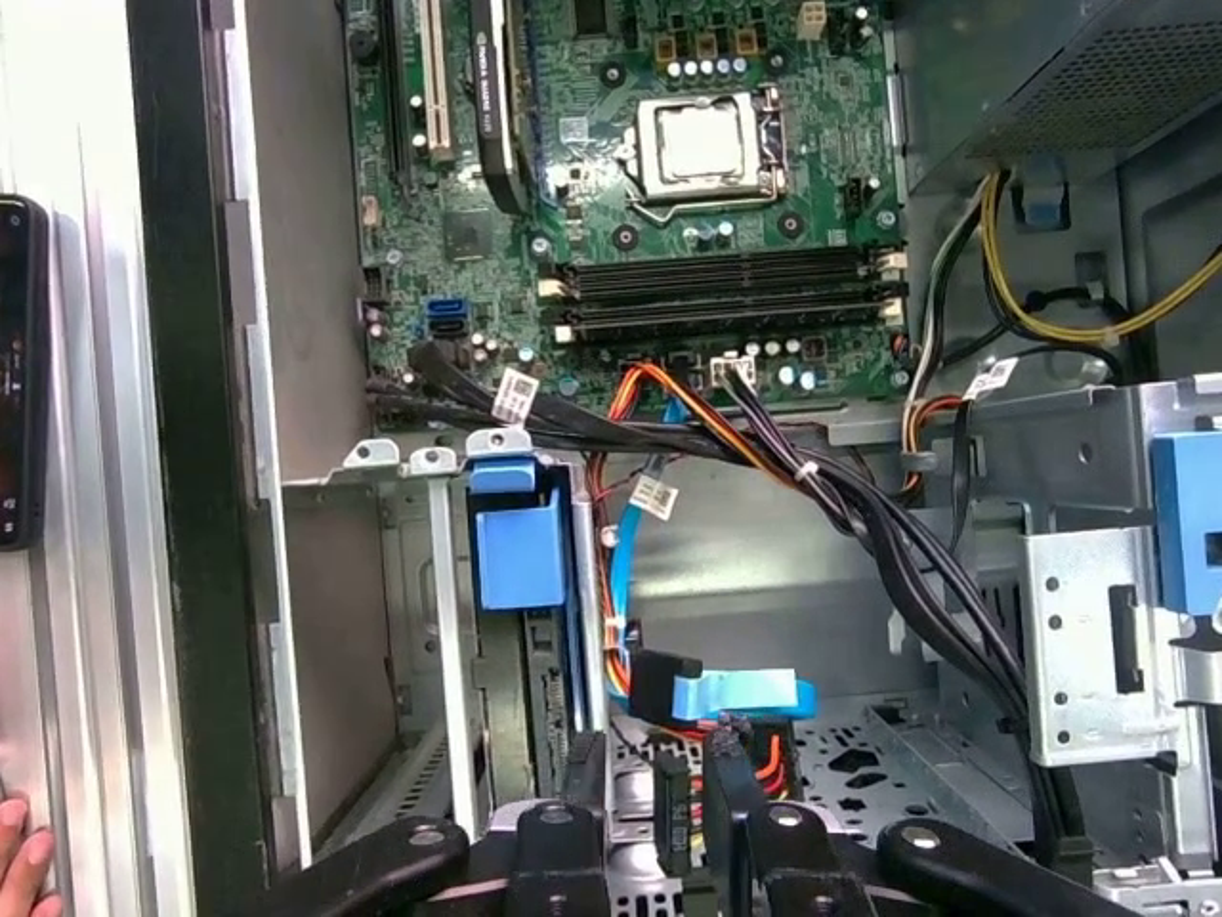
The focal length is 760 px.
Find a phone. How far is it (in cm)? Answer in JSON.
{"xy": [23, 220], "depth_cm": 34.6}
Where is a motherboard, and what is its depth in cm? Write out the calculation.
Position in the image: (604, 186)
Endpoints: (359, 204), (900, 204)
Size in pixels = 900 − 359 = 541 px
Physical size ≈ 24.4 cm
Distance = focal length × physical size / size in pixels = 760 × 24.4 / 541 = 34.3 cm
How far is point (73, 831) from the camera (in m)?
0.36
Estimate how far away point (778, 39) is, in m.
0.34
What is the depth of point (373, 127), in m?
0.34
